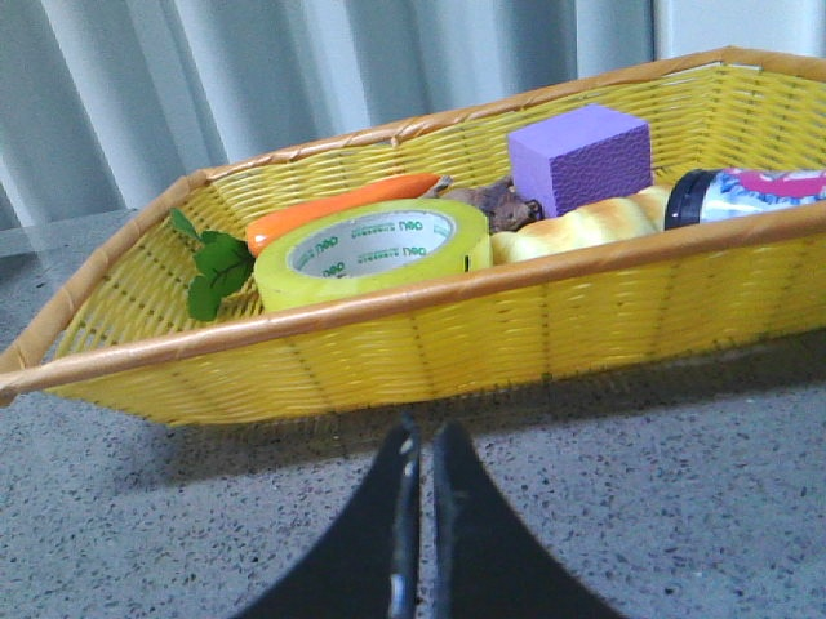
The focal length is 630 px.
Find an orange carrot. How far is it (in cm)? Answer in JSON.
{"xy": [271, 226], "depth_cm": 39.4}
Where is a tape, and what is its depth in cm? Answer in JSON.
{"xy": [389, 244], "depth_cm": 34.2}
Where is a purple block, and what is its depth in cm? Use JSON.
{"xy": [586, 155], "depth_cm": 34.2}
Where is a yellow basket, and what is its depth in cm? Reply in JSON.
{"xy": [710, 286], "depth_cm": 21.7}
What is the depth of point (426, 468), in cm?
9.3
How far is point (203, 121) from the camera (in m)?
0.673
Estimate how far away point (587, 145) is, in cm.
34.0
